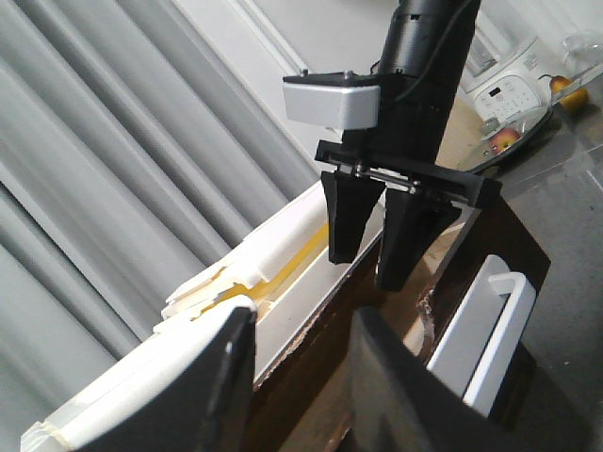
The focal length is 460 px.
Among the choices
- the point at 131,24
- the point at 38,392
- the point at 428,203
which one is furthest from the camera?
the point at 131,24

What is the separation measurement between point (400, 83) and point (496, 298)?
15.7 cm

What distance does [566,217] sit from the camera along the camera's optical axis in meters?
0.66

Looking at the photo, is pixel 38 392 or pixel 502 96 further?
pixel 502 96

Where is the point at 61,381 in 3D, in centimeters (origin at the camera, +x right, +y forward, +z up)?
(-37.1, 72.4, -27.0)

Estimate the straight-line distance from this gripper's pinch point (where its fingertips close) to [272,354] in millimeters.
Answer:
239

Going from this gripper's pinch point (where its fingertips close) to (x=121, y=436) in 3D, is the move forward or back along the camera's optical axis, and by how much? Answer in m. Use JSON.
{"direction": "back", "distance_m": 0.055}

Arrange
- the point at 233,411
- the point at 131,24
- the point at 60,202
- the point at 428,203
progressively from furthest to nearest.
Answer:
the point at 131,24 > the point at 60,202 > the point at 428,203 > the point at 233,411

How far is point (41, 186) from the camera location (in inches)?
32.61

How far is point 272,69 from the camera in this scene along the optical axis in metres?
1.18

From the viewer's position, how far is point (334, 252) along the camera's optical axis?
34.5 centimetres

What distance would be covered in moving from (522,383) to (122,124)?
0.84 metres

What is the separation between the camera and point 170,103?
1.02 metres

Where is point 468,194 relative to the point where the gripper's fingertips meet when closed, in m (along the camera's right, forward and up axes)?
(0.096, 0.152, 0.040)

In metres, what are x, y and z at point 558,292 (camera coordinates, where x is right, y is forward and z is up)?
(0.290, 0.531, -0.097)

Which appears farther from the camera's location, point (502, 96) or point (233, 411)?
point (502, 96)

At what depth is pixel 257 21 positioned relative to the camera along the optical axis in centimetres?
117.4

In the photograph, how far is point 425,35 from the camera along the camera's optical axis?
0.945 feet

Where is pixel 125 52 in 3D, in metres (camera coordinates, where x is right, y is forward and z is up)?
(-0.379, 1.008, 0.334)

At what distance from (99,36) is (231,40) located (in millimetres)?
302

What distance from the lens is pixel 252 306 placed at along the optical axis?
0.34 m

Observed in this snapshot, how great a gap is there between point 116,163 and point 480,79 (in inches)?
36.41

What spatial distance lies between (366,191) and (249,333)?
0.25 m

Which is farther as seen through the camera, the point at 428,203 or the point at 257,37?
the point at 257,37

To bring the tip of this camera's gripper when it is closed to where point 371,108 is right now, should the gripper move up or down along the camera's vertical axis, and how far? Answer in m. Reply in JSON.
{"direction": "up", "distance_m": 0.090}

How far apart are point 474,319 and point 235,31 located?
1034 millimetres

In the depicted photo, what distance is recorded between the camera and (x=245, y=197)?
1052 millimetres
